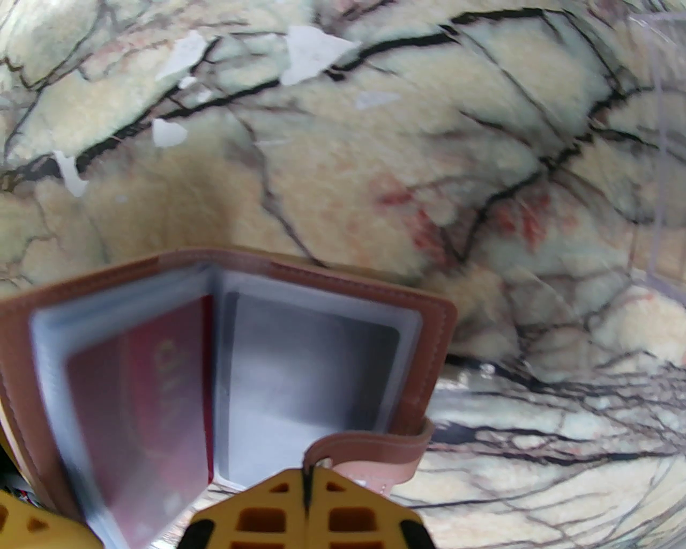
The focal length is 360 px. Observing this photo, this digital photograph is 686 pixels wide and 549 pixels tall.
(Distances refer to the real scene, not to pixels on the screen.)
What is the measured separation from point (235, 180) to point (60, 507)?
0.111 meters

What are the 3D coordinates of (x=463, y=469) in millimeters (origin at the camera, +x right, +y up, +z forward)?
(60, -75, 115)

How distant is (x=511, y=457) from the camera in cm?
10.9

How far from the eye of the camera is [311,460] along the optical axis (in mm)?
89

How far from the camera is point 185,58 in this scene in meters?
0.102

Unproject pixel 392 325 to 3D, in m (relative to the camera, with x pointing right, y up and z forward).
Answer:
(0.024, -0.014, 0.103)

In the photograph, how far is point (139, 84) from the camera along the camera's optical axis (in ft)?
0.356

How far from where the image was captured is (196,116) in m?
0.107

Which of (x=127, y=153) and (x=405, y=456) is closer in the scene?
(x=405, y=456)

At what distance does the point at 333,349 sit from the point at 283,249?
34 millimetres

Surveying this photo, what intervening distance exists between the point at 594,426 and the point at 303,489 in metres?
0.120

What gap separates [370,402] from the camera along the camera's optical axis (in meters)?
0.109

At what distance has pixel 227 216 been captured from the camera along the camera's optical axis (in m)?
0.113

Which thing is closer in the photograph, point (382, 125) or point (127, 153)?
point (382, 125)

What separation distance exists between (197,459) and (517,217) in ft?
0.450

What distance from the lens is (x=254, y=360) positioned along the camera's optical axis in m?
0.116

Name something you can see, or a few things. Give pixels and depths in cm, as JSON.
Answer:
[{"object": "dark red card", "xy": [140, 408], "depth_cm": 8.5}, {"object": "card holder", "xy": [321, 279], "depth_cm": 10.7}]
